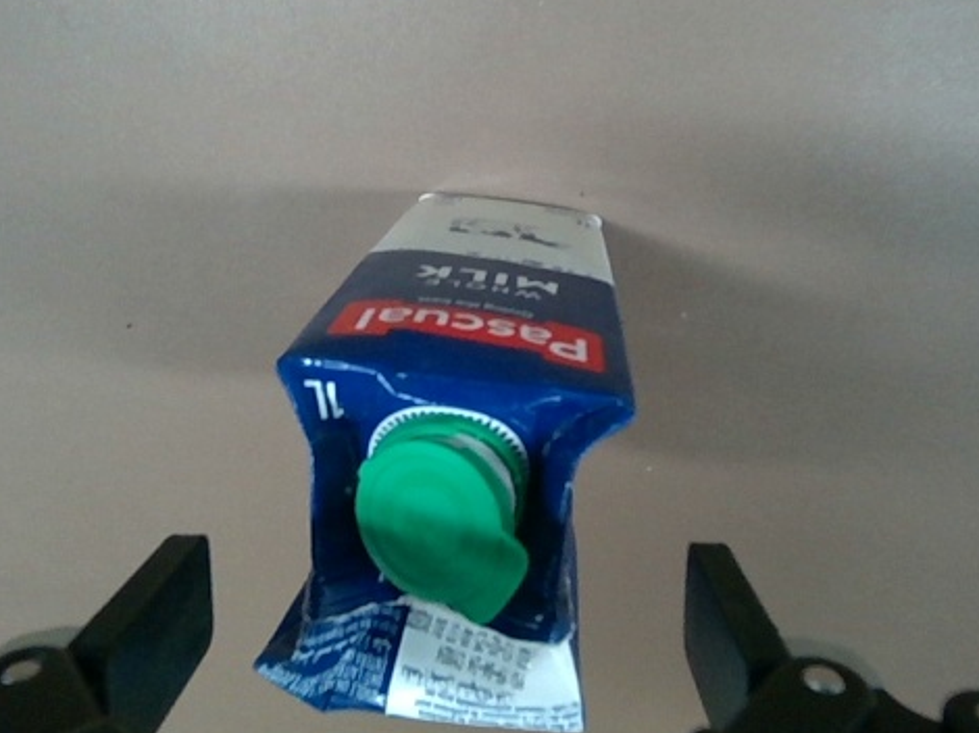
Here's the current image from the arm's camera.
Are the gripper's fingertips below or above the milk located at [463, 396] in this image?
Below
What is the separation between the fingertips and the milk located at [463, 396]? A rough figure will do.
About 4 centimetres
